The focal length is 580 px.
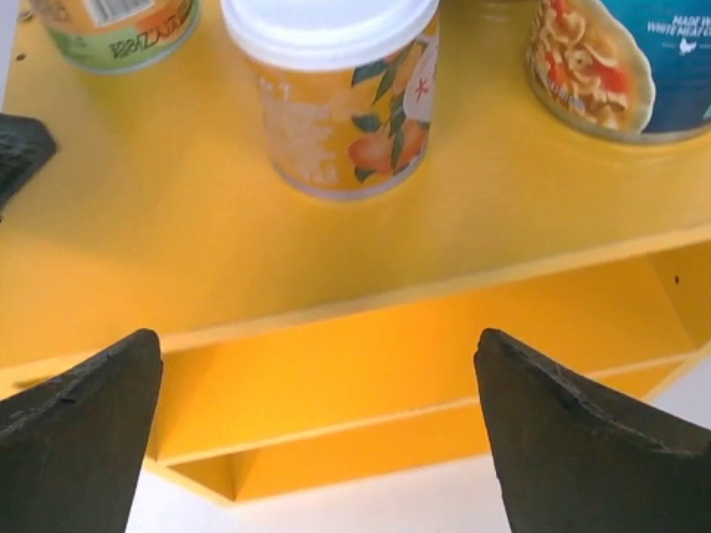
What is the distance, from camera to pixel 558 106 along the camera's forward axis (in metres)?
0.225

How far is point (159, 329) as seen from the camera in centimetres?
20.0

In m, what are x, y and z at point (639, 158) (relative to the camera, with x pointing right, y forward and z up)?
(0.106, 0.220, 0.040)

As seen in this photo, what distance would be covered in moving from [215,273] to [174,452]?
17.4 cm

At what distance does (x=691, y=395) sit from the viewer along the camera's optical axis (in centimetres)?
51.5

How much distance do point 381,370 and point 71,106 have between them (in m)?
0.223

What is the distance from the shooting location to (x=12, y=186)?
17.3 cm

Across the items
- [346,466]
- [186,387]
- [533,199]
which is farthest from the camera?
[346,466]

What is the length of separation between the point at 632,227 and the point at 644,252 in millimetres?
12

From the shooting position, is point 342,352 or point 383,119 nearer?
point 383,119

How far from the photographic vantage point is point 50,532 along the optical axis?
85 millimetres

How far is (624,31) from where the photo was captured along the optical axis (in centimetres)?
18.5

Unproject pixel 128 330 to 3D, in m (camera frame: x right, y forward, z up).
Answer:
(-0.081, 0.201, -0.023)

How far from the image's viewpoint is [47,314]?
0.206m

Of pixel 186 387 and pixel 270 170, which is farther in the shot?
pixel 186 387

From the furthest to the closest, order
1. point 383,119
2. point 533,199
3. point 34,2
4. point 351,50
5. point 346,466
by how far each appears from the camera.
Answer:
point 346,466, point 34,2, point 533,199, point 383,119, point 351,50

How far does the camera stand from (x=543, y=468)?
0.107 m

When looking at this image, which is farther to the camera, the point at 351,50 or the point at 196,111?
the point at 196,111

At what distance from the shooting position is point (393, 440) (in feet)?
1.667

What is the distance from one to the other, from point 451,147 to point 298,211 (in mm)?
66

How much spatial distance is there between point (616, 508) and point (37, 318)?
19.8cm

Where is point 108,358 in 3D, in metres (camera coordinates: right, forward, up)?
(-0.051, 0.116, -0.019)

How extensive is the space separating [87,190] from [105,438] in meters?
0.156
